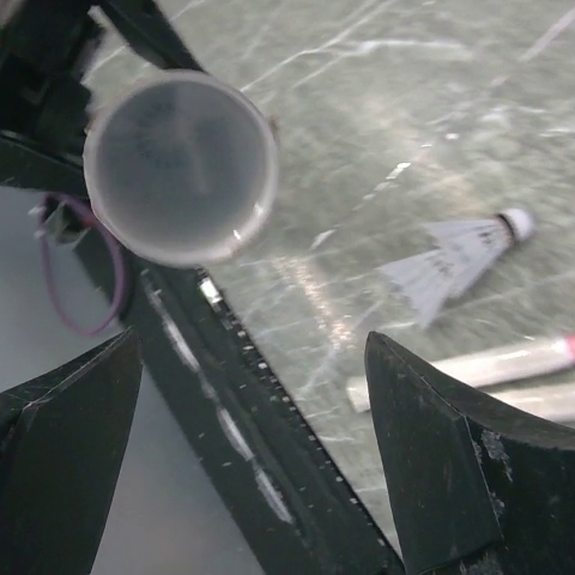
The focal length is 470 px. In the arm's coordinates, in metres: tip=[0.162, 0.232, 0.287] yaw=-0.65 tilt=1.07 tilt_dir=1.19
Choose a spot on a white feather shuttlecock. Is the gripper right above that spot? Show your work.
White feather shuttlecock: pixel (430, 278)
Where the gripper would land: (407, 348)
Offset right in the image ≈ 0.021 m
Offset up in the image ≈ 0.058 m
Image right, in the arm's axes = (cos(yaw), sin(yaw)) = (cos(-0.65), sin(-0.65)) = (0.796, -0.605)
Image up, in the arm's axes = (-sin(yaw), cos(yaw)) = (0.605, 0.796)
Move = offset right · image right + offset up · image up = 0.021 · (0.796, -0.605) + 0.058 · (0.605, 0.796) = (0.052, 0.033) m
New position = tip + move = (0.162, 0.232) + (0.052, 0.033) = (0.214, 0.265) m
Length of the move = √(0.052² + 0.033²) = 0.062 m
Lined up (within 0.02 m)? 0.062 ≥ 0.02, so no
